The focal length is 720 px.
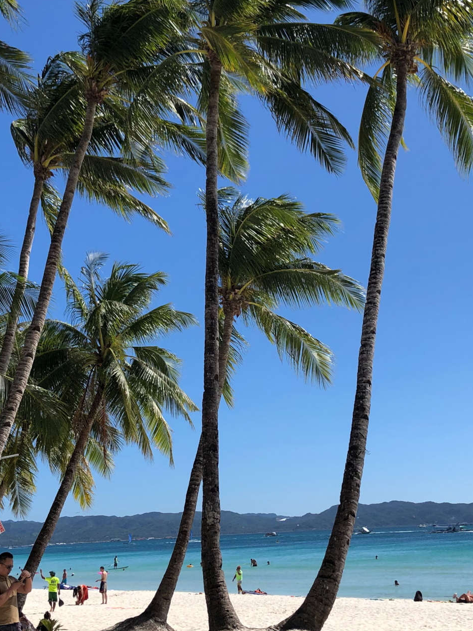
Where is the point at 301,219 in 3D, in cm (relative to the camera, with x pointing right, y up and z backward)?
(128, 188, -1435)

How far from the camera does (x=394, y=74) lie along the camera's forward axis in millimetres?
11316

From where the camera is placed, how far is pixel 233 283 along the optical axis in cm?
1367

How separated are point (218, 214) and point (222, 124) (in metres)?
1.98

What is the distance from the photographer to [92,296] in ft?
56.3

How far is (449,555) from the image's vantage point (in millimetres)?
61681

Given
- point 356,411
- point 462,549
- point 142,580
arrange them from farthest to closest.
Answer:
point 462,549 → point 142,580 → point 356,411

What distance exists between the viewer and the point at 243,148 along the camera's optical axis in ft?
44.5

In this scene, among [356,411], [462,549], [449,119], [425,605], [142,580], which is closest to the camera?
[356,411]

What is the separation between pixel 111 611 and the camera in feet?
81.1

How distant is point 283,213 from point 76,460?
6.49 m

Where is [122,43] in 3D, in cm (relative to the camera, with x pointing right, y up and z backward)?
(-180, 431, -1194)

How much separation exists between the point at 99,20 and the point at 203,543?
28.7ft

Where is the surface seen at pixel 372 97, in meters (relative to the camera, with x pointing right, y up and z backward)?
(2.20, 3.50, -11.78)

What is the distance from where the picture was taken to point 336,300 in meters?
13.7

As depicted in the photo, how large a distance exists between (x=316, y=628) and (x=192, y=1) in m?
9.26

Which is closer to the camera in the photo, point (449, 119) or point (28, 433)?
point (449, 119)

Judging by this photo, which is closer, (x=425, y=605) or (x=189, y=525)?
(x=189, y=525)

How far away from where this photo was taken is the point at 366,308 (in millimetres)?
10013

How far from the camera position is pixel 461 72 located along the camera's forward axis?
11211mm

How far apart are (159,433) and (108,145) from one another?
267 inches

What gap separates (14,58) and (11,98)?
0.61 meters

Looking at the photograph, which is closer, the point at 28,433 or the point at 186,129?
the point at 186,129
